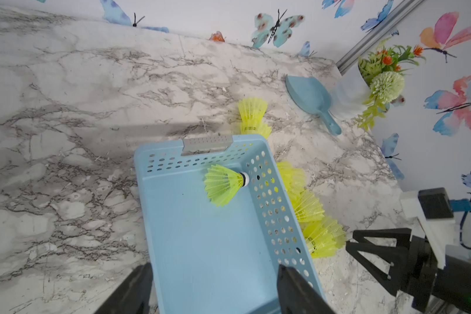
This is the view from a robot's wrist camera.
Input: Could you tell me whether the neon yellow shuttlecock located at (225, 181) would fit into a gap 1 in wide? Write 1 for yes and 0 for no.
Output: 0
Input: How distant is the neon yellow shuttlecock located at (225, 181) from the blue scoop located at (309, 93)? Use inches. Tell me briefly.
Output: It comes to 16.4 in.
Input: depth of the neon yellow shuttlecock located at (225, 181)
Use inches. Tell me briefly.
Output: I'd estimate 12.5 in.
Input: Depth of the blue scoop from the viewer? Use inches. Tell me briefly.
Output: It's 22.4 in away.
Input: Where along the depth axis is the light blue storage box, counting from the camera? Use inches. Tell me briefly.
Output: About 12.3 in.
